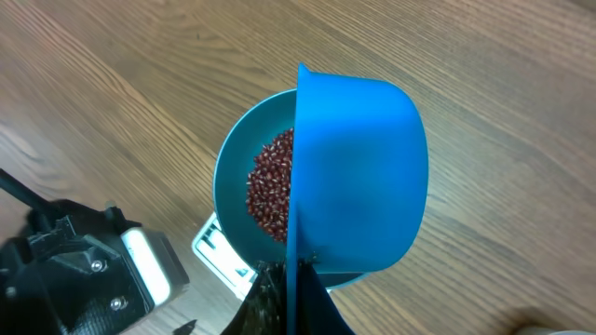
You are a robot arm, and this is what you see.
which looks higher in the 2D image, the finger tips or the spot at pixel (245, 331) The finger tips.
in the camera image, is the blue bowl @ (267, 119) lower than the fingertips No.
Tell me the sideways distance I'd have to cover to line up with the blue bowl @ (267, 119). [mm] Left by 28 mm.
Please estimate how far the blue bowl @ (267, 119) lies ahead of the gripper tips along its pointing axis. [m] 0.21 m.
